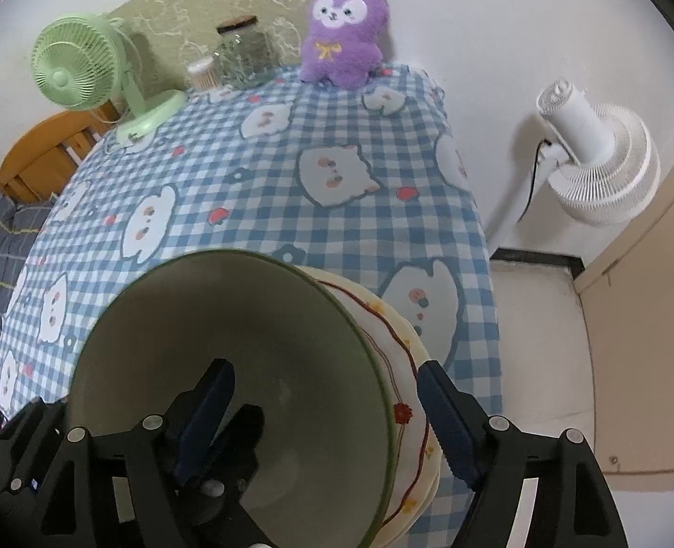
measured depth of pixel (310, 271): 18.9cm
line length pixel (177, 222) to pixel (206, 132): 18.2cm
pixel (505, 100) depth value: 47.2cm
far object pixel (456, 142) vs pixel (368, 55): pixel (456, 142)
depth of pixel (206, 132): 37.0cm
